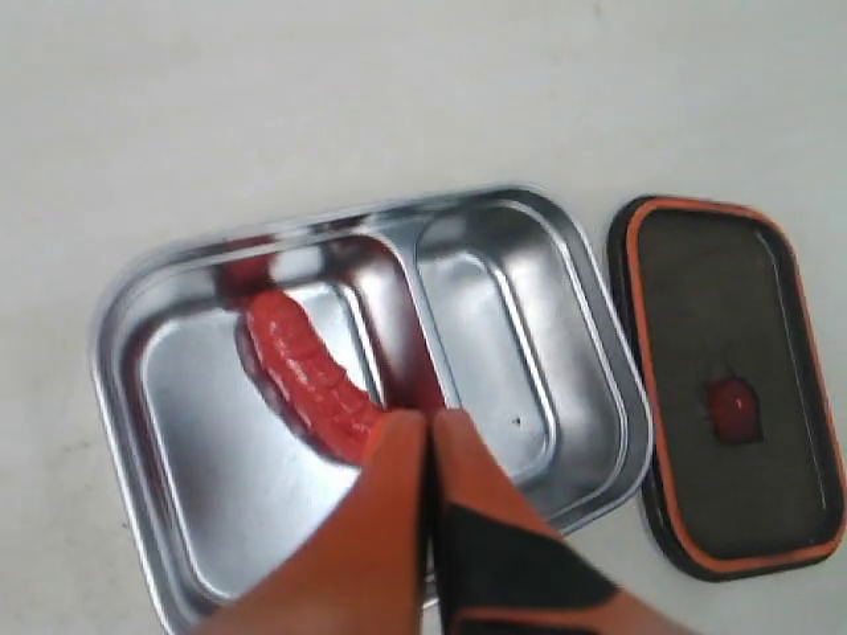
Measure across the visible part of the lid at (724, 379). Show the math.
Real span ≈ 22.2 cm
Opposite edges: (695, 200), (757, 572)
Span in pixels = √((757 - 695)² + (572 - 200)²) = 377 px
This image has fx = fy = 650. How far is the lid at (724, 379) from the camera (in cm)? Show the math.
Depth = focal length × real span / span in pixels = 650 × 22.2 / 377 = 38.3 cm
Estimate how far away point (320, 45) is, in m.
0.353
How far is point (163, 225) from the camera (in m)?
0.297
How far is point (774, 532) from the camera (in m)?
0.387
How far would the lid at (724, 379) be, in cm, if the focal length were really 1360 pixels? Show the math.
Depth = focal length × real span / span in pixels = 1360 × 22.2 / 377 = 80.1 cm
